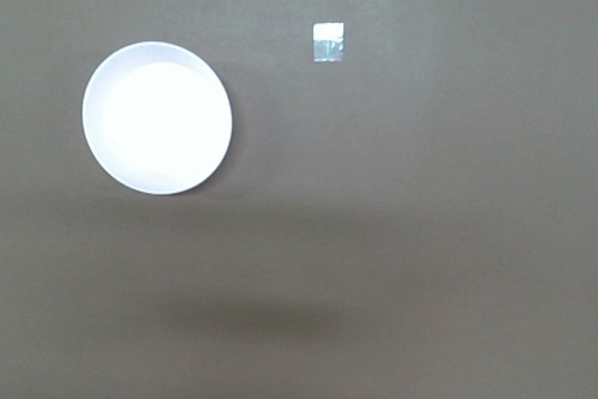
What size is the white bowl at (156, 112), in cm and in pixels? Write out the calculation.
Real size ≈ 12.7 cm
Edges: (157, 42), (157, 193)
Apparent size = 193 − 42 = 151 px
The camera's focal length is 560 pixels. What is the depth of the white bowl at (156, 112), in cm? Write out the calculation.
Depth = focal length × real size ÷ apparent size = 560 × 12.7 ÷ 151 = 47.1 cm
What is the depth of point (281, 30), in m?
0.466
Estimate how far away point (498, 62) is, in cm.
47.4
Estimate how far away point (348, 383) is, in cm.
56.7
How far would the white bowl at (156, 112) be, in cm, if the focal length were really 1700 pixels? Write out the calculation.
Depth = focal length × real size ÷ apparent size = 1700 × 12.7 ÷ 151 = 143.0 cm
